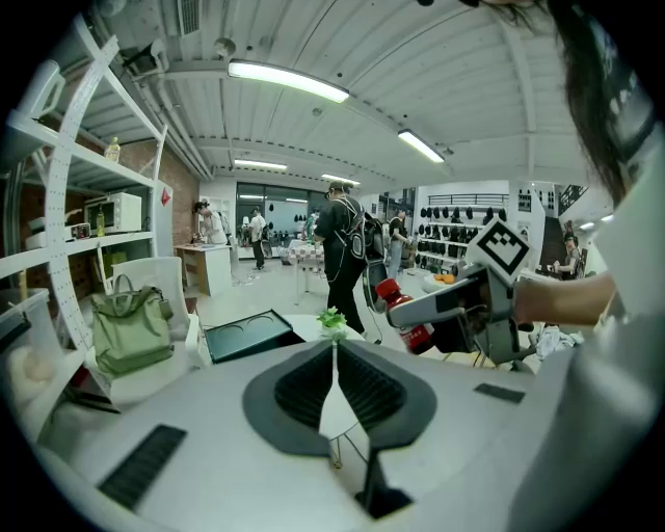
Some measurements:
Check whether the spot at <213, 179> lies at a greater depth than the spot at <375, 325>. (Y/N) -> Y
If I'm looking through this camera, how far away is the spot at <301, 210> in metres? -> 4.52 meters
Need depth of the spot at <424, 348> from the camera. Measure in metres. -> 0.16 meters
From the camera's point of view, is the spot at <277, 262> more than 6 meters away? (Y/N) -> N
